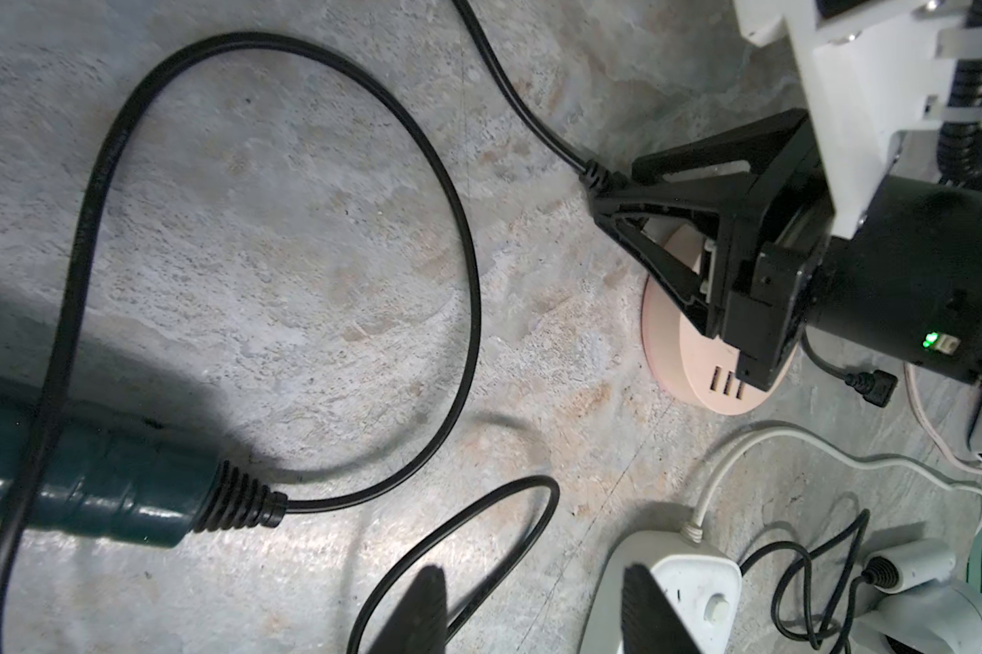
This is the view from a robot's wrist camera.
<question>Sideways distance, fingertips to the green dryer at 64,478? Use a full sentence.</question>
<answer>Laterally, the green dryer at 64,478 lies away from the gripper tips by 12.6cm to the left.</answer>
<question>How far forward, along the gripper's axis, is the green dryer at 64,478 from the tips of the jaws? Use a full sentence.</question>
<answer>For the fingertips to be even with the green dryer at 64,478, the arm must advance 2.9cm.</answer>
